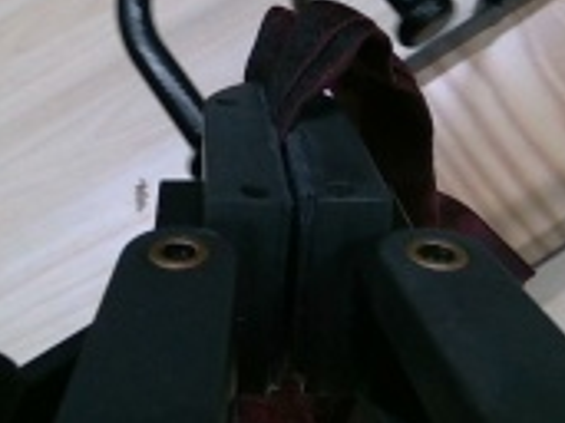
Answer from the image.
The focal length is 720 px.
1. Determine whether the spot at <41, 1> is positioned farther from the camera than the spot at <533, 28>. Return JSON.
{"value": true}
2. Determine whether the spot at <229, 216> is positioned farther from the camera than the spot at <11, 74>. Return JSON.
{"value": false}
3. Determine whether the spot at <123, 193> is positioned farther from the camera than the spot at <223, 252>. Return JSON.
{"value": true}
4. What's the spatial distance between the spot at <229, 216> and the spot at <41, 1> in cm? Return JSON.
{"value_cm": 33.3}
